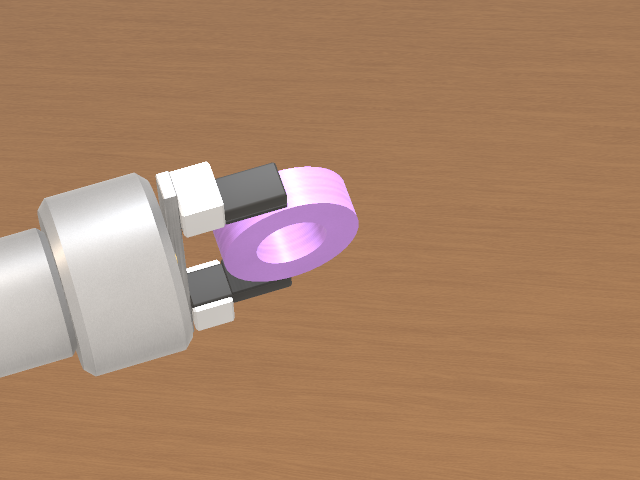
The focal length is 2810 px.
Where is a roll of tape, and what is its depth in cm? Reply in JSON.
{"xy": [292, 229], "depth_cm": 124.0}
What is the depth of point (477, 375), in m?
3.028
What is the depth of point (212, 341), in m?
3.175
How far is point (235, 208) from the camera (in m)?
1.181
